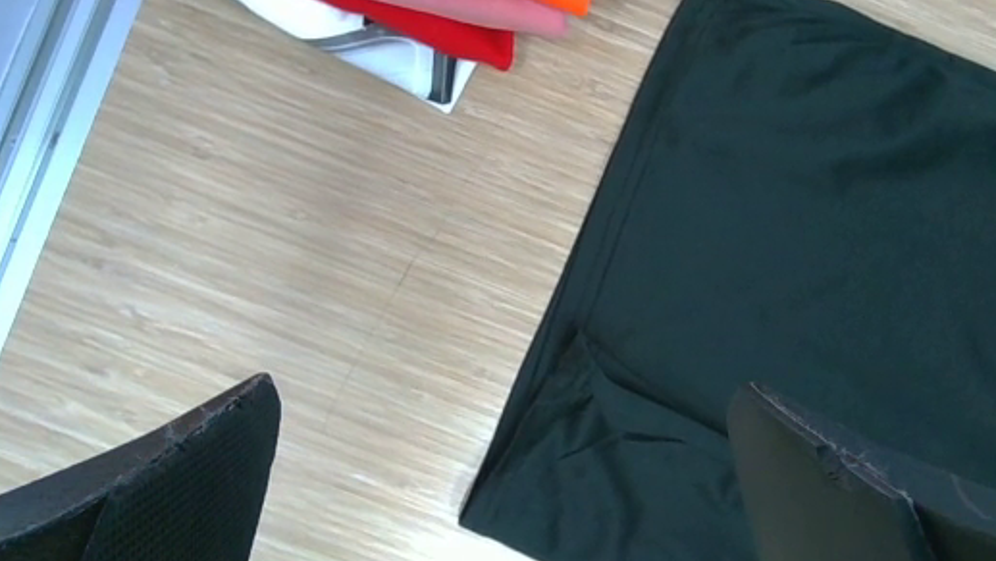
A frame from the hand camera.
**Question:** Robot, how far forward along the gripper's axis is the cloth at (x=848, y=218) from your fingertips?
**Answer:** 8.4 in

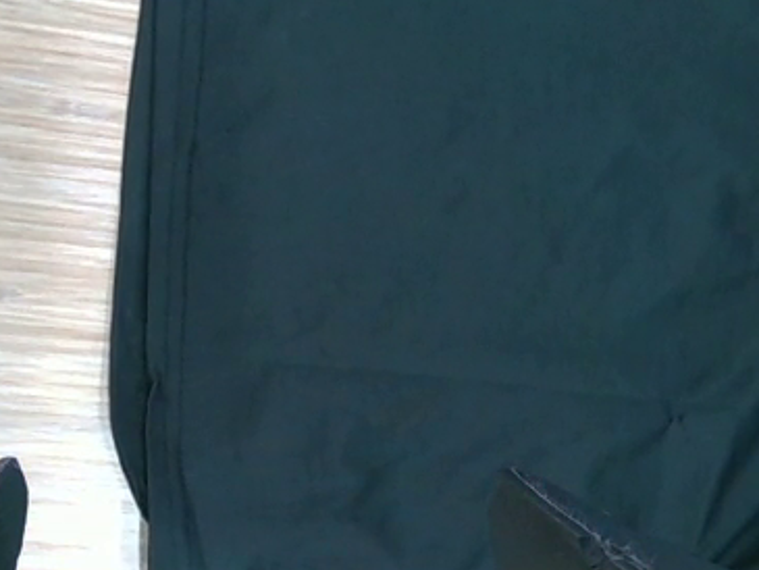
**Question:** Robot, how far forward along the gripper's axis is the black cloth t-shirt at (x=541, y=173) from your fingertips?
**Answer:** 7.6 in

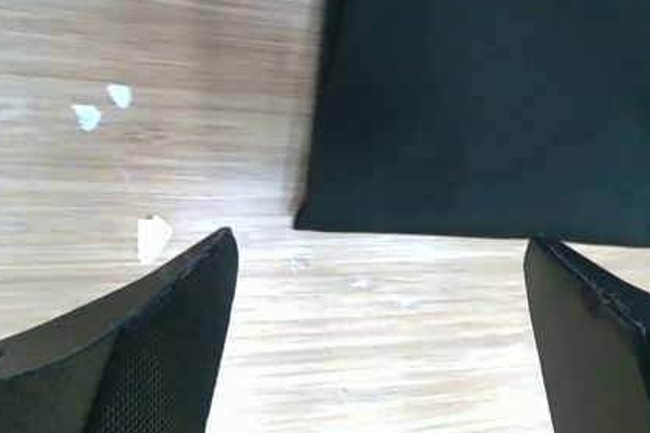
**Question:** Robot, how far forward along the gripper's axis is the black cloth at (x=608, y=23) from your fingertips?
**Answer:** 3.0 in

